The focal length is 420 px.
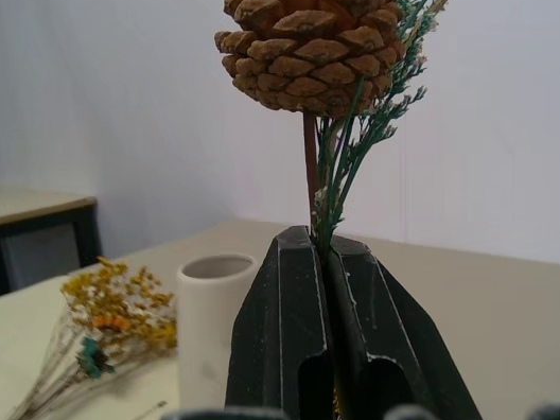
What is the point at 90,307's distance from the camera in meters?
0.413

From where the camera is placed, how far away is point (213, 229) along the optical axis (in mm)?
877

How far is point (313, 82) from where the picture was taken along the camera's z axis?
3.42 inches

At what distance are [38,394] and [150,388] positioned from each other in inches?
3.90

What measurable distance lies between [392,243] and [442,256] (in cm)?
8.4

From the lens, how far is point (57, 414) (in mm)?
363

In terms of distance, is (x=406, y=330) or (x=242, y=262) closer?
(x=406, y=330)

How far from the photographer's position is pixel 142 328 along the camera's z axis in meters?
0.427

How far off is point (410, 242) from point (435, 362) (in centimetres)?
65.3

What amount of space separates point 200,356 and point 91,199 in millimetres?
1056

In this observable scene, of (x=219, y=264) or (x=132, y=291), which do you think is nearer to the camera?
(x=219, y=264)

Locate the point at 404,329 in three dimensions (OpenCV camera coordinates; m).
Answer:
(0.019, 0.018, 0.065)

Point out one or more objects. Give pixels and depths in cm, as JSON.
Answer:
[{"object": "pine cone", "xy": [309, 25], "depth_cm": 8.3}]

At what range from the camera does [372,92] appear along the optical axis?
91 mm

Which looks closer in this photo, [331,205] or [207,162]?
[331,205]

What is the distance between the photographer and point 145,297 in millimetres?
446

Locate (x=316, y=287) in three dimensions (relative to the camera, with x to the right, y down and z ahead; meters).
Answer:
(0.006, 0.013, 0.070)

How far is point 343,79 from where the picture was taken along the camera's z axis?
0.280ft
